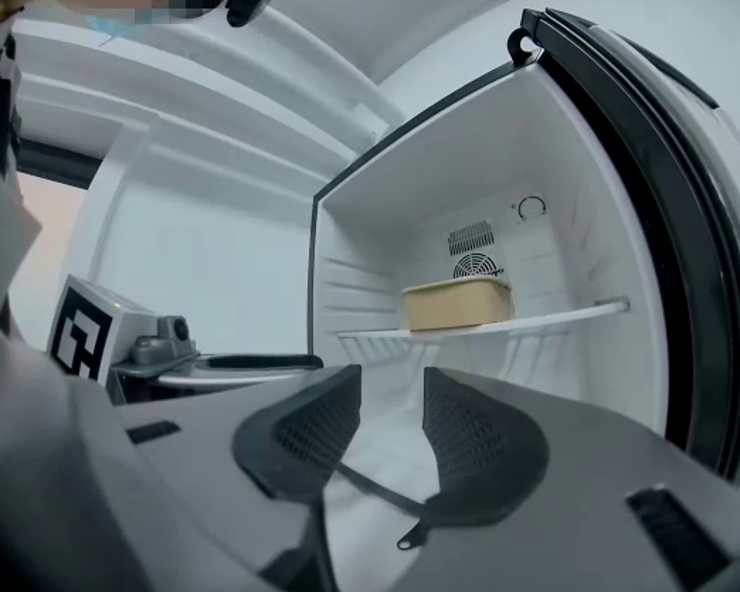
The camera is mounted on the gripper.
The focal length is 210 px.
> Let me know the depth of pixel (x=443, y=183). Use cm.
30.2
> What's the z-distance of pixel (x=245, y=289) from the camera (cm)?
77.4
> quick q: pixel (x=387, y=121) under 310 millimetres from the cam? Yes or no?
no
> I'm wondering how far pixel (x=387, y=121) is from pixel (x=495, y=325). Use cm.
100.3
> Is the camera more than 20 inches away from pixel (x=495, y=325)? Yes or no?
no
